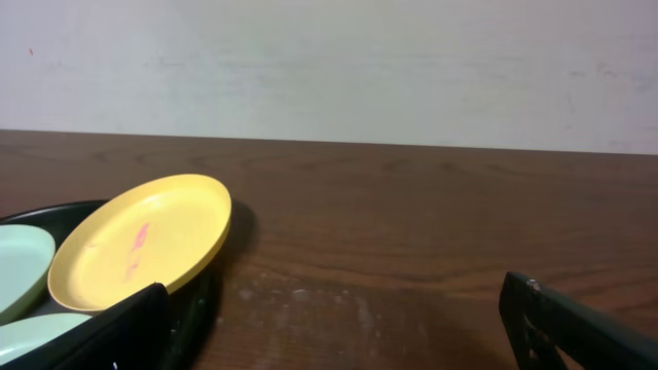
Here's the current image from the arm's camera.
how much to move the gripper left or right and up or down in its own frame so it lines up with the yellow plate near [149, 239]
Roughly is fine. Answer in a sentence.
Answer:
Move the gripper 195 mm to the left and 135 mm down.
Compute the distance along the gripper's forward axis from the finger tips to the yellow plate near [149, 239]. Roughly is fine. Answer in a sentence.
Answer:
The axial distance from the jaws to the yellow plate is 231 mm.
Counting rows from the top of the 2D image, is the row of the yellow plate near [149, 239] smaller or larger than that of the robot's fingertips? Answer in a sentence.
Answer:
The row number is smaller for the yellow plate near [149, 239].
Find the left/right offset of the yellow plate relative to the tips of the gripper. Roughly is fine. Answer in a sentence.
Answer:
Seen from the wrist camera, the yellow plate is offset from the fingertips by 195 mm to the left.
